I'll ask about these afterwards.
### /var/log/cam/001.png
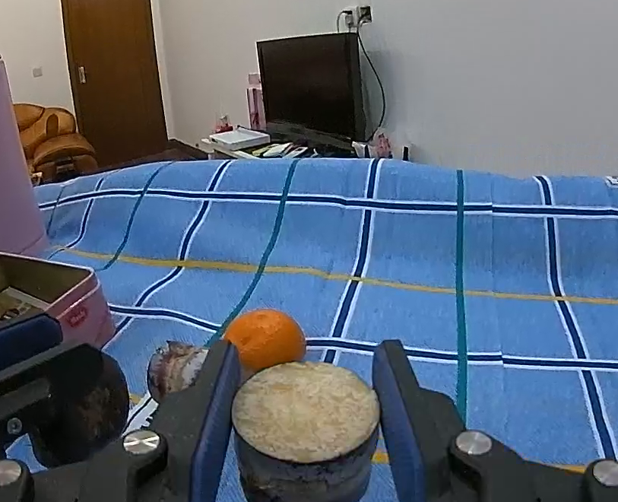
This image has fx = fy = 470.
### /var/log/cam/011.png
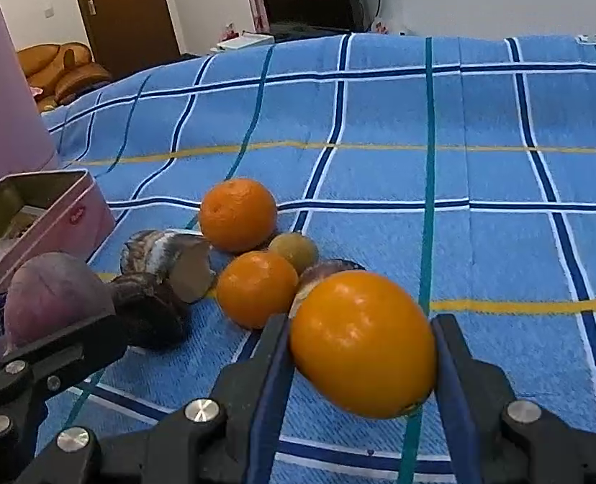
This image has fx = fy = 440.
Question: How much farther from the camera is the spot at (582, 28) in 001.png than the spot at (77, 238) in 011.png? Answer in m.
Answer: 0.745 meters

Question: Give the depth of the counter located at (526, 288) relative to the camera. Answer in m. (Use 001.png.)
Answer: 0.321 meters

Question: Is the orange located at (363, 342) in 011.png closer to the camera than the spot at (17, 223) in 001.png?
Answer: Yes

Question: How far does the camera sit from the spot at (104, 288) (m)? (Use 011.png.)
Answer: 0.160 meters

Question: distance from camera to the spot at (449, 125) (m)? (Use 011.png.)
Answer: 0.326 meters

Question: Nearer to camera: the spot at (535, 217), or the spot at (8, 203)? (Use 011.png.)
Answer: The spot at (535, 217)

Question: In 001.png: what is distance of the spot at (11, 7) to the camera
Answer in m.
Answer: 3.217 meters

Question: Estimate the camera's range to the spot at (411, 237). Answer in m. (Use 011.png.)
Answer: 0.238 meters

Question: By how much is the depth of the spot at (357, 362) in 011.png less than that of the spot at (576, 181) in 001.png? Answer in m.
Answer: 0.252 meters

